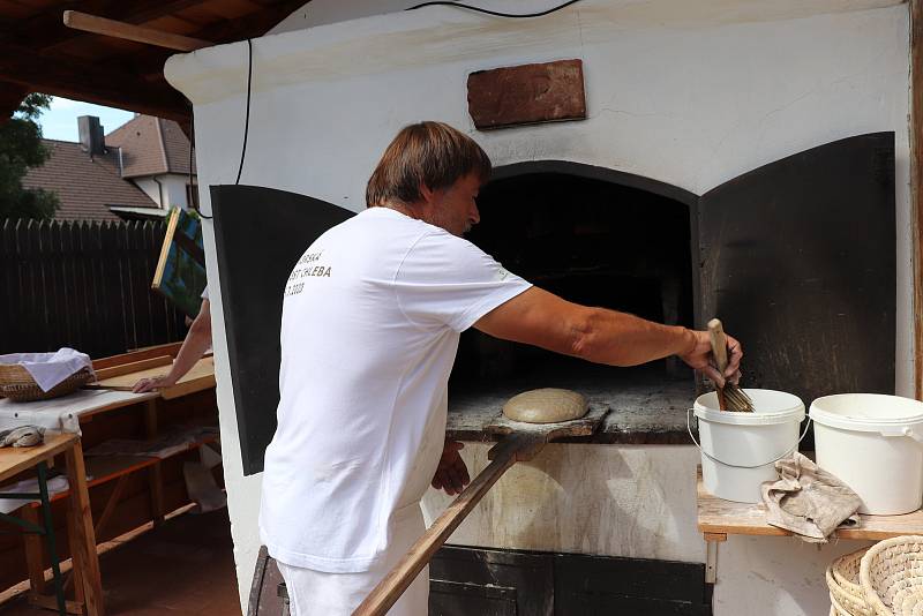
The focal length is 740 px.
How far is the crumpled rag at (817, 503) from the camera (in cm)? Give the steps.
Opposite edges: (775, 463), (858, 520)
Physical size parallel to the image plane ~ 23.5 cm
Size in the image = sqrt((858 - 775)**2 + (520 - 463)**2) = 101 px
Distance = focal length * physical size / size in the image = 740 * 23.5 / 101 = 172.2 cm
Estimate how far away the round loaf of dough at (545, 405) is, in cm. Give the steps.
Opposite edges: (502, 406), (589, 405)
Physical size parallel to the image plane ~ 27.0 cm
Size in the image = sqrt((589 - 502)**2 + (406 - 405)**2) = 87 px
Distance = focal length * physical size / size in the image = 740 * 27.0 / 87 = 229.7 cm
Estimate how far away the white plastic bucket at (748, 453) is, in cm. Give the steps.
Opposite edges: (748, 388), (748, 503)
Physical size parallel to the image plane ~ 29.0 cm
Size in the image = 503 - 388 = 115 px
Distance = focal length * physical size / size in the image = 740 * 29.0 / 115 = 186.6 cm
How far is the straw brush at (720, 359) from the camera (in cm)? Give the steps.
Opposite edges: (711, 318), (747, 412)
Physical size parallel to the image plane ~ 26.3 cm
Size in the image = sqrt((747 - 711)**2 + (412 - 318)**2) = 101 px
Distance = focal length * physical size / size in the image = 740 * 26.3 / 101 = 192.7 cm
